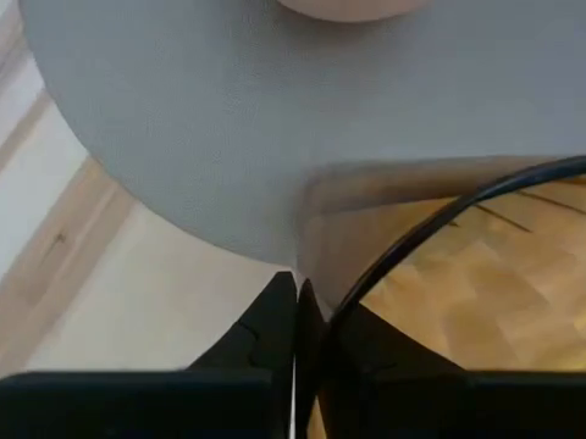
1. Tell me the distance from the viewpoint to the surface at (372, 35). Measure in inches. No need to be exact. Don't use digits.
Nine inches.
2. Estimate the camera's range to the surface at (22, 44). Measure in inches. No need to be exact. Don't use digits.
Eight inches.
3. What is the distance between the surface at (309, 133) and the surface at (372, 35), measured point to point? Measure in inches. No need to be exact. Don't use digits.
Three inches.
4. Quick check: how far is the surface at (529, 140) from the surface at (410, 126)? Measure in inches. No need to be exact. Don't use digits.
Three inches.
